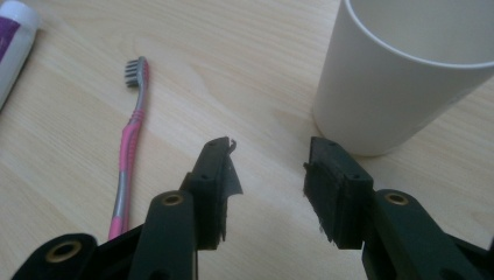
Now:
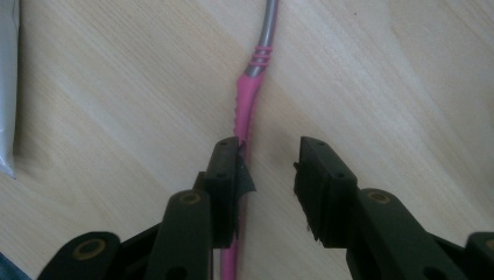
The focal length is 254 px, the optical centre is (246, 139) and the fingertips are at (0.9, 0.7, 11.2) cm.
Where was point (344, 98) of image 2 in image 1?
[192, 130]
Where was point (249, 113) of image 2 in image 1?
[129, 144]
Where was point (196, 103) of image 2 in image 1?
[100, 153]
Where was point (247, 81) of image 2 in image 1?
[129, 129]
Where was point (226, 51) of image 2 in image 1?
[118, 120]
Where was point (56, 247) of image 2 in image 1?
out of view
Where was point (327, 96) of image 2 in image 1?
[182, 131]
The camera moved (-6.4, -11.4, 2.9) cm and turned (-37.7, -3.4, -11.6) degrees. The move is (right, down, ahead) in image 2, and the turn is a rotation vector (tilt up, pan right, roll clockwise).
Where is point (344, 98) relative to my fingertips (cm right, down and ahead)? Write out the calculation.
In image 1: (192, 130)
Lens distortion: small
Without the rotation = (192, 130) rotated by (37.7, 3.4, 11.6) degrees = (218, -84)
Parallax in y = -84 - 98 = -182 px
Pixels from centre = -84 - 139 = -223 px
Depth = (focal length · move down - pixels from centre · move ahead) / parallax = (254 · (-11.4) - (-223) · 2.9) / (-182) = (-2895.6 - (-646.7)) / (-182) = -2248.9 / (-182) = 12.4 cm
Right of the camera = (x - centre x) · depth / focal length = (344 - 246) · 12.4 / 254 = 4.8 cm
Down from the camera = (y - centre y) · depth / focal length = (98 - 139) · 12.4 / 254 = -2.0 cm
Offset = (right, down, depth) - fingertips = (4.8, -2.0, 12.4) - (0.9, 0.7, 11.2) = (3.9, -2.7, 1.2) cm
Would closing now pinch that exact spot? no
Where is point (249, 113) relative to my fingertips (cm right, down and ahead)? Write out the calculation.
In image 1: (129, 144)
Lens distortion: small
Without the rotation = (129, 144) rotated by (37.7, 3.4, 11.6) degrees = (139, -78)
Parallax in y = -78 - 113 = -191 px
Pixels from centre = -78 - 139 = -217 px
Depth = (focal length · move down - pixels from centre · move ahead) / parallax = (254 · (-11.4) - (-217) · 2.9) / (-191) = (-2895.6 - (-629.3)) / (-191) = -2266.3 / (-191) = 11.9 cm
Right of the camera = (x - centre x) · depth / focal length = (249 - 246) · 11.9 / 254 = 0.1 cm
Down from the camera = (y - centre y) · depth / focal length = (113 - 139) · 11.9 / 254 = -1.2 cm
Offset = (right, down, depth) - fingertips = (0.1, -1.2, 11.9) - (0.9, 0.7, 11.2) = (-0.8, -1.9, 0.7) cm
Would closing now pinch that exact spot? maybe
